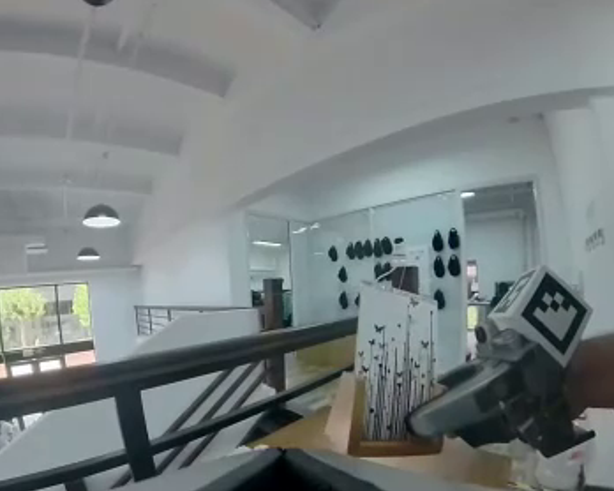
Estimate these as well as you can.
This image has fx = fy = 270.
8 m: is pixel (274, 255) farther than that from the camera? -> Nope
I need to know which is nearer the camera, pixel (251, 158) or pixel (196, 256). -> pixel (251, 158)
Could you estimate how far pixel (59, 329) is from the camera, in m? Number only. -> 4.53
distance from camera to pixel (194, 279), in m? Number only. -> 4.07
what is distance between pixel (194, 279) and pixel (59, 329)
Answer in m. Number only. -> 4.18
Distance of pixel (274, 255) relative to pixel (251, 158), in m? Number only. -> 2.26
